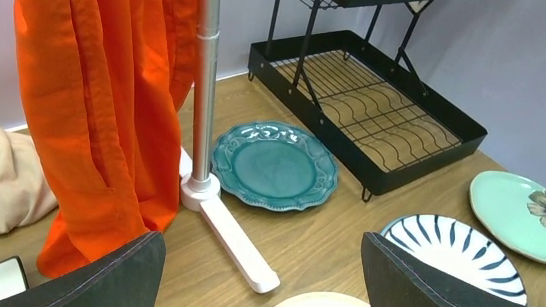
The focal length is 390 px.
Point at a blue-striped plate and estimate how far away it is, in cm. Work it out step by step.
Pixel: (447, 244)
Endpoints: (395, 220), (521, 279)
Apparent size = √((521 − 395)² + (279 − 220)²) = 139 px
Real size ≈ 18.7 cm
Depth = focal length × real size ÷ apparent size = 390 × 18.7 ÷ 139 = 52.5 cm
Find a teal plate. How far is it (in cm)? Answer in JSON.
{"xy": [271, 164], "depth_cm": 63.9}
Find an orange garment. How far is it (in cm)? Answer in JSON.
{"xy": [105, 14], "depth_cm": 22.8}
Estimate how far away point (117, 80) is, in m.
0.263
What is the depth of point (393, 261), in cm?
11.5
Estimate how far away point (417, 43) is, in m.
0.863
